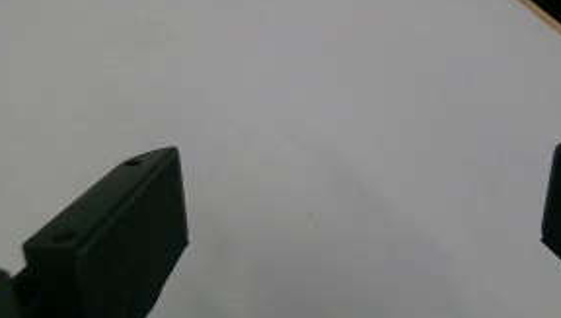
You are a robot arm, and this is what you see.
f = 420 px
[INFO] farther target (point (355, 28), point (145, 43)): point (355, 28)
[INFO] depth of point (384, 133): 9 inches
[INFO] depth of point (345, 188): 8 inches
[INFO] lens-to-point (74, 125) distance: 7 inches
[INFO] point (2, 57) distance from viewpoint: 8 inches
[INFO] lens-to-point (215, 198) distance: 7 inches
